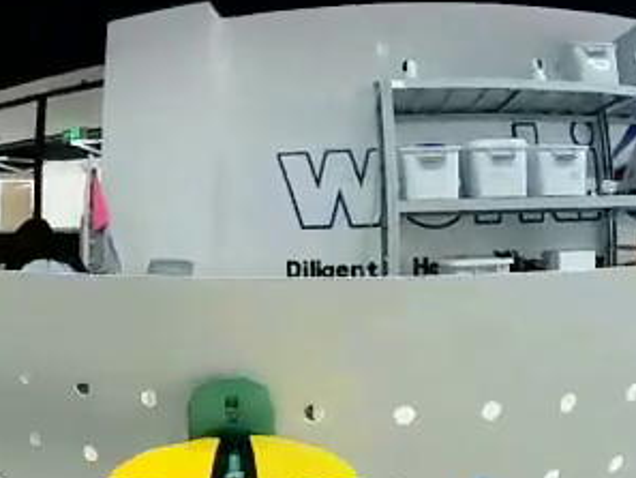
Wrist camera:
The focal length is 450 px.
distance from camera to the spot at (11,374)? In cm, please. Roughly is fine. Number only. 13
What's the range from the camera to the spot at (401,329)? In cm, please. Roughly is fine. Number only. 12
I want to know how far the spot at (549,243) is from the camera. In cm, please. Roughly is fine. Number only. 248
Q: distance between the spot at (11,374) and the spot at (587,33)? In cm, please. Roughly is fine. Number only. 332
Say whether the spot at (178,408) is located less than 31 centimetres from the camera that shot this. yes
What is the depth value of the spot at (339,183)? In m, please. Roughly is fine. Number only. 2.60
